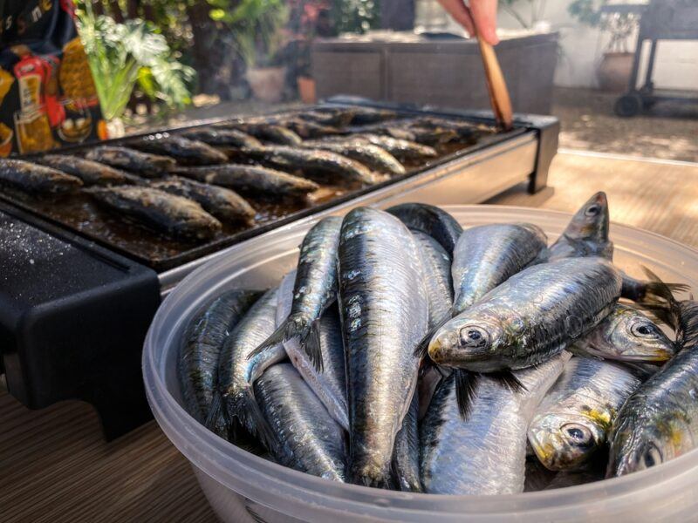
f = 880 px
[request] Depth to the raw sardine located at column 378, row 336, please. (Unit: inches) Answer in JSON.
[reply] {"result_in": 15.8}
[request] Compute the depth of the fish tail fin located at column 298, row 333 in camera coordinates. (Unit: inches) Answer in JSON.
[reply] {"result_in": 16.6}
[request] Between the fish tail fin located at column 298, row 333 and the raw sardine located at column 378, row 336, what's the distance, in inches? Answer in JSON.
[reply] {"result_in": 1.7}
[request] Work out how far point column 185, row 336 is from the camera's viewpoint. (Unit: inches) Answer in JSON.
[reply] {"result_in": 18.2}
